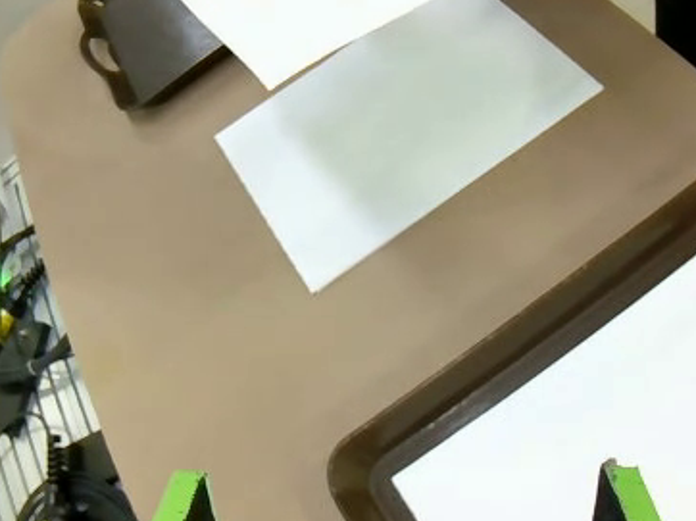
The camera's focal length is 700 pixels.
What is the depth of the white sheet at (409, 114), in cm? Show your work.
True size ≈ 29.5 cm
Endpoints: (263, 215), (533, 30)
Apparent size = √((533 − 263)² + (215 − 30)²) = 327 px
Depth = focal length × true size ÷ apparent size = 700 × 29.5 ÷ 327 = 63.1 cm
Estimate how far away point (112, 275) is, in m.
0.625
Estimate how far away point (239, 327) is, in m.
0.563
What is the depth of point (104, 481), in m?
0.690
